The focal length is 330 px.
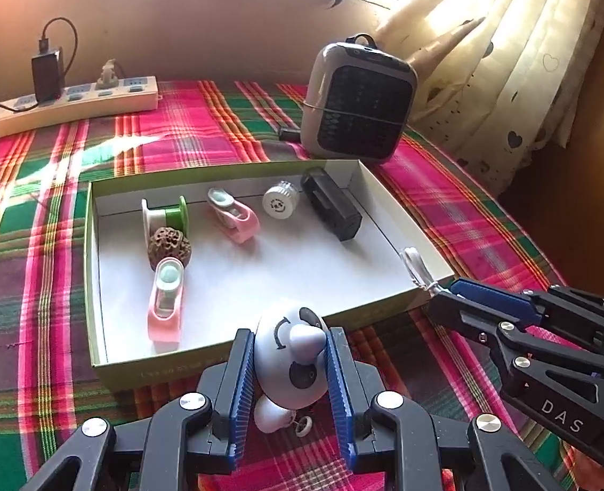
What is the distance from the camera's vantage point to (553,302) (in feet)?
0.477

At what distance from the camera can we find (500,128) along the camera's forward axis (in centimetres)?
74.9

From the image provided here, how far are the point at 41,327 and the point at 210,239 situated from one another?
138 millimetres

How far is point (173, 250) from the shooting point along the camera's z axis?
0.191 m

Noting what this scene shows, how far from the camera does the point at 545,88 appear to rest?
62.5 centimetres

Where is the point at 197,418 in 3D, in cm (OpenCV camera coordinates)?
(-2.5, 4.3, 7.0)

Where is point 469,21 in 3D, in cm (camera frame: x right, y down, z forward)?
(31.4, -41.5, 44.6)

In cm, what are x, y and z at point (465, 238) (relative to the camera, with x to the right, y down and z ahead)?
(18.1, -0.9, 33.2)

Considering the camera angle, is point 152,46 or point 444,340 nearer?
point 444,340

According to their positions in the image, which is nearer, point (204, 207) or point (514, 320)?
point (514, 320)

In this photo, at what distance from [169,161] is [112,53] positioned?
0.322 meters

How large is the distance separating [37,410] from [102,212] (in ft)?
0.509

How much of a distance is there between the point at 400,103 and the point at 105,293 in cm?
32.5

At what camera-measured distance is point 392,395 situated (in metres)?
0.079

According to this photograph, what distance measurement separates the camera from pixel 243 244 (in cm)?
24.2

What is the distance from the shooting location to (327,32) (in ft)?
1.737

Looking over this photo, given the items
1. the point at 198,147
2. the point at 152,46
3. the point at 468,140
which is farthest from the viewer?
the point at 468,140

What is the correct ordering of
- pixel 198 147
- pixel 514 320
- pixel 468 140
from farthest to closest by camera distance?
pixel 468 140
pixel 198 147
pixel 514 320

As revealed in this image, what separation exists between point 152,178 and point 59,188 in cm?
10.5

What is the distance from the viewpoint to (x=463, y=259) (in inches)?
11.94

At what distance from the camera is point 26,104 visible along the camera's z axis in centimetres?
28.5

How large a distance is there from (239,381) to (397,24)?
2.074 ft

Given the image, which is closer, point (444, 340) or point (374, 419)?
point (374, 419)
